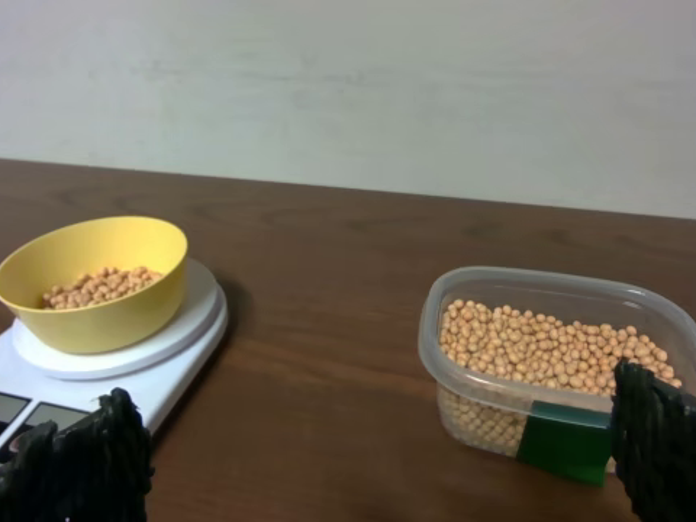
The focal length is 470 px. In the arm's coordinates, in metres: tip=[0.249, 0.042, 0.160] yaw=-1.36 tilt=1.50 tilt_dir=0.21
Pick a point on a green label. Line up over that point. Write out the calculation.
Green label: pixel (563, 438)
Going straight down, the gripper lands: below the image
Error right in the image: about 0.110 m
Error up in the image: about 0.106 m
Image right, in the arm's axes = (cos(yaw), sin(yaw)) = (cos(-1.36), sin(-1.36)) = (0.209, -0.978)
Image up, in the arm's axes = (-sin(yaw), cos(yaw)) = (0.978, 0.209)
Move = error right * image right + error up * image up = 0.110 * (0.209, -0.978) + 0.106 * (0.978, 0.209) = (0.127, -0.085) m
Goal = tip + move = (0.249, 0.042) + (0.127, -0.085) = (0.376, -0.043) m
Distance to move = sqrt(0.127^2 + (-0.085)^2) = 0.153 m
Lined up already (within 0.02 m)? 0.153 >= 0.02, so no
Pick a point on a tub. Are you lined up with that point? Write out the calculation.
Tub: pixel (563, 361)
Going straight down, the gripper lands: below the image
Error right in the image: about 0.124 m
Error up in the image: about 0.153 m
Image right, in the arm's axes = (cos(yaw), sin(yaw)) = (cos(-1.36), sin(-1.36)) = (0.209, -0.978)
Image up, in the arm's axes = (-sin(yaw), cos(yaw)) = (0.978, 0.209)
Move = error right * image right + error up * image up = 0.124 * (0.209, -0.978) + 0.153 * (0.978, 0.209) = (0.176, -0.089) m
Goal = tip + move = (0.249, 0.042) + (0.176, -0.089) = (0.425, -0.047) m
Distance to move = sqrt(0.176^2 + (-0.089)^2) = 0.197 m
Lined up (within 0.02 m)? 0.197 >= 0.02, so no
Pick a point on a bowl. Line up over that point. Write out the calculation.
Bowl: pixel (93, 280)
Going straight down, the gripper lands: below the image
Error right in the image: about -0.199 m
Error up in the image: about 0.231 m
Image right, in the arm's axes = (cos(yaw), sin(yaw)) = (cos(-1.36), sin(-1.36)) = (0.209, -0.978)
Image up, in the arm's axes = (-sin(yaw), cos(yaw)) = (0.978, 0.209)
Move = error right * image right + error up * image up = -0.199 * (0.209, -0.978) + 0.231 * (0.978, 0.209) = (0.184, 0.243) m
Goal = tip + move = (0.249, 0.042) + (0.184, 0.243) = (0.433, 0.285) m
Distance to move = sqrt(0.184^2 + 0.243^2) = 0.305 m
Lined up already (within 0.02 m)? 0.305 >= 0.02, so no
